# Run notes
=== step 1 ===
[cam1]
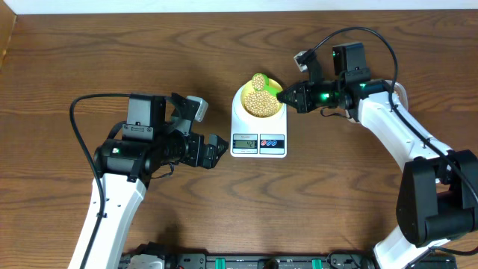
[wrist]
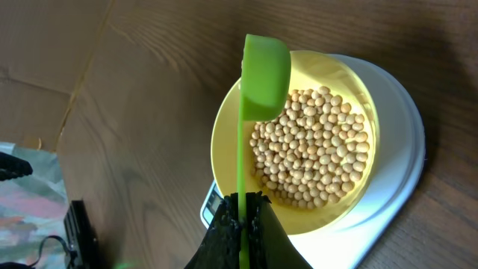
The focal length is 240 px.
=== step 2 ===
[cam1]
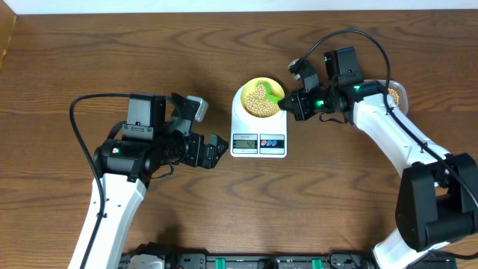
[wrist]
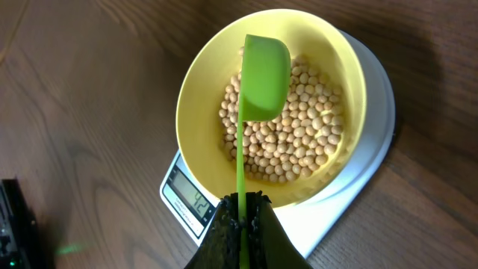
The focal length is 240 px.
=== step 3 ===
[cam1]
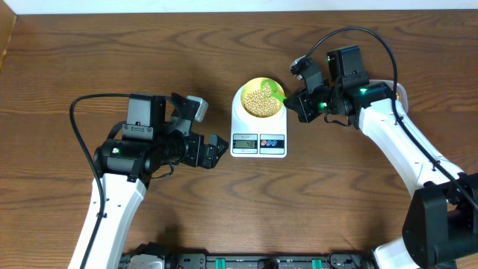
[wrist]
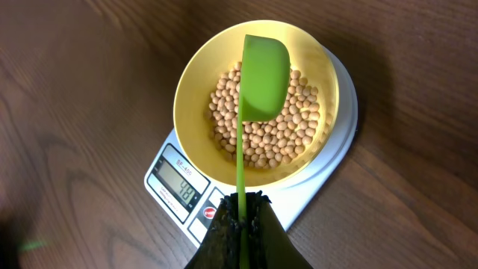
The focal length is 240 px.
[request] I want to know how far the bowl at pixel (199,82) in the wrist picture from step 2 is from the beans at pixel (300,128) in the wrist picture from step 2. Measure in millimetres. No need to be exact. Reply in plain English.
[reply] They're about 79 mm apart.
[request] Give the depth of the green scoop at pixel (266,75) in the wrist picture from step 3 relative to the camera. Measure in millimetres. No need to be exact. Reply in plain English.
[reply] About 122 mm from the camera.
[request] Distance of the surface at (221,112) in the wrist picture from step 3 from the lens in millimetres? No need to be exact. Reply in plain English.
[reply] It's roughly 206 mm from the lens.
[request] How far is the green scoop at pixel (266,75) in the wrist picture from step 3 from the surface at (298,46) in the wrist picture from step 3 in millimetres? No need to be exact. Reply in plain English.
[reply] Approximately 68 mm.
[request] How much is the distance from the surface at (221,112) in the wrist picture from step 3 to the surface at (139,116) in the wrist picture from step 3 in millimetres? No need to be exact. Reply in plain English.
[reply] Approximately 156 mm.
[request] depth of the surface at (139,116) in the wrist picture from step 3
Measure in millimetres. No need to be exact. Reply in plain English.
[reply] I'd say 315 mm.
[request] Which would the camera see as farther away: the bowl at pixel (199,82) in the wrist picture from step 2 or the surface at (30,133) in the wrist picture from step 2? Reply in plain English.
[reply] The surface at (30,133) in the wrist picture from step 2 sits farther back.
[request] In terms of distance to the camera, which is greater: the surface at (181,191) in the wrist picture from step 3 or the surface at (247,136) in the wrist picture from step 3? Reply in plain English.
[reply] Probably the surface at (181,191) in the wrist picture from step 3.
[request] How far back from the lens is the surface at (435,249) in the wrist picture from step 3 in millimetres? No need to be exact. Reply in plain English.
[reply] The depth is 179 mm.
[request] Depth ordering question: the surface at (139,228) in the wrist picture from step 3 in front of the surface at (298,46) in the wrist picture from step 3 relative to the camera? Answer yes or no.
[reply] no
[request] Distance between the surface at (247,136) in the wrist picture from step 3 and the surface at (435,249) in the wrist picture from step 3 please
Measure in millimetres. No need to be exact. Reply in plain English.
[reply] Looks like 164 mm.
